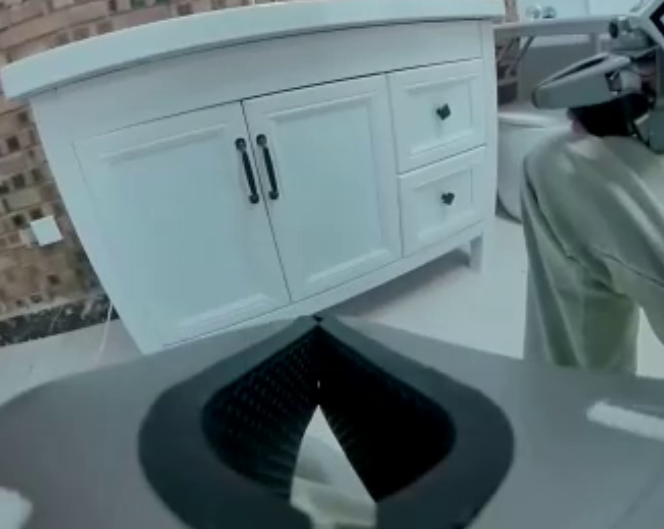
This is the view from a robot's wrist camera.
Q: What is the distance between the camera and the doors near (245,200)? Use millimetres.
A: Maybe 537 millimeters.
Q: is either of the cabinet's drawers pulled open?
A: no, both drawers are shut.
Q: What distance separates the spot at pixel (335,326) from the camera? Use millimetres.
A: 109 millimeters from the camera.
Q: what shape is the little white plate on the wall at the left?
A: roughly square
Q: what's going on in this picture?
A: a gripper with dark, textured fingers is in front of a white bathroom-style cabinet by a brick-patterned wall, with someone in light pants standing on the right.
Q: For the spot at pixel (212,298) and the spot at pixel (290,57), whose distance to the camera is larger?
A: Looks like the spot at pixel (212,298).
